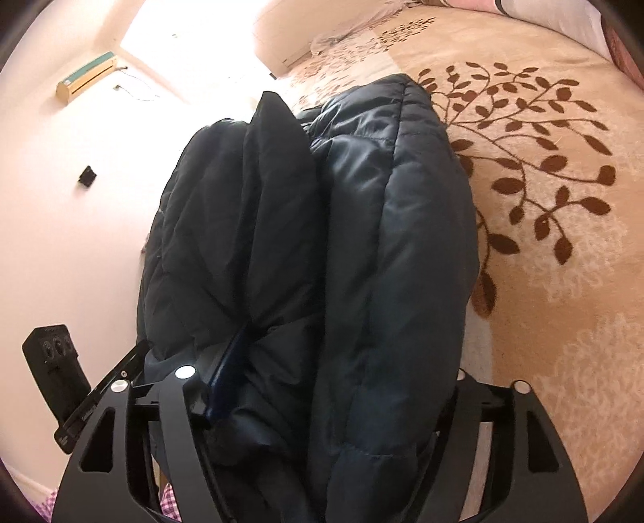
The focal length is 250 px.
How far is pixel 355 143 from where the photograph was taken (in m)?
0.10

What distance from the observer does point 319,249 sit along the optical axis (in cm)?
9.8

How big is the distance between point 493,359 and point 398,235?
0.08 meters

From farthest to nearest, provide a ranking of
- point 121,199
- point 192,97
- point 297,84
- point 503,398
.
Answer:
point 192,97 > point 121,199 > point 297,84 > point 503,398

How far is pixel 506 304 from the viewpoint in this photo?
97 millimetres

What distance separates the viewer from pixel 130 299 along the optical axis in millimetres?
1290

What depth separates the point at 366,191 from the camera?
8.3cm

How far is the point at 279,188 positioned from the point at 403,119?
66 millimetres

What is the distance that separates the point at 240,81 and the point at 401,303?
3652 mm

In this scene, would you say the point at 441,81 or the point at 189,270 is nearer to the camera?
the point at 189,270

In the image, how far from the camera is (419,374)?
61 millimetres

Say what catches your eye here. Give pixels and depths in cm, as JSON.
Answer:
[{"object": "jacket", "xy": [362, 262], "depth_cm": 7.9}]

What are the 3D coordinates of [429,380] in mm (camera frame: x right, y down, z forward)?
(31, 33, 61)

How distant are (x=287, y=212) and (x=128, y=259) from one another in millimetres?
1813

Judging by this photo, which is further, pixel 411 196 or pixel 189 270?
pixel 189 270

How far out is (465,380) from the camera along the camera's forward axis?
0.230ft

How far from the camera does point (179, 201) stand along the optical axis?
0.417 feet

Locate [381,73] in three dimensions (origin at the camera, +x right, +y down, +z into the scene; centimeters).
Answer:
(11.2, -36.4, 36.2)
